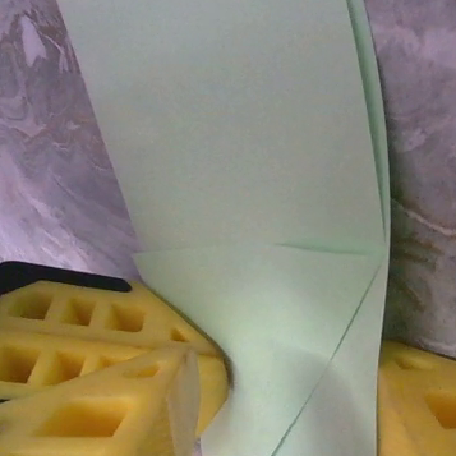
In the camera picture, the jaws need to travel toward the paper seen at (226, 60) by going up.
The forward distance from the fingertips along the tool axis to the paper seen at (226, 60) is 1.4 inches.
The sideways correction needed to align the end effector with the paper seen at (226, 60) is 0.4 inches to the left.
